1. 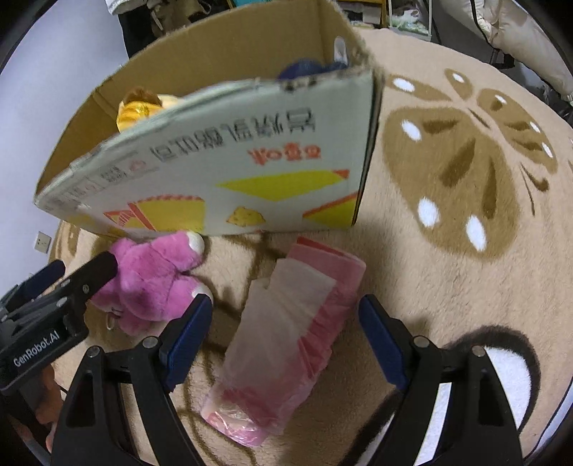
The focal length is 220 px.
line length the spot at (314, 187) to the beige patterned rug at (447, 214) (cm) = 11.4
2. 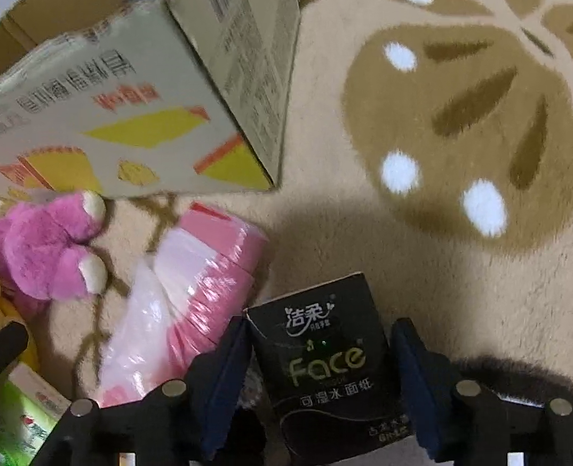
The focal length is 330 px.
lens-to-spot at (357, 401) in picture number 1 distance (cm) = 10.3
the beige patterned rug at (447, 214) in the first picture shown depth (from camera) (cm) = 13.1
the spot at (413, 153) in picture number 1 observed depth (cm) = 15.1
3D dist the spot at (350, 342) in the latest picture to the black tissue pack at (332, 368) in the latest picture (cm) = 1.1
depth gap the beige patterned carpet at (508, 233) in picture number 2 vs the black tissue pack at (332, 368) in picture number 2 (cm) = 2.4
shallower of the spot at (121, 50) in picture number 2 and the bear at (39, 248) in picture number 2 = spot at (121, 50) in picture number 2
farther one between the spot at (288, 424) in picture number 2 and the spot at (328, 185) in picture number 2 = spot at (328, 185) in picture number 2
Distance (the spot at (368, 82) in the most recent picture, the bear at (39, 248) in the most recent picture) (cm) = 20.5
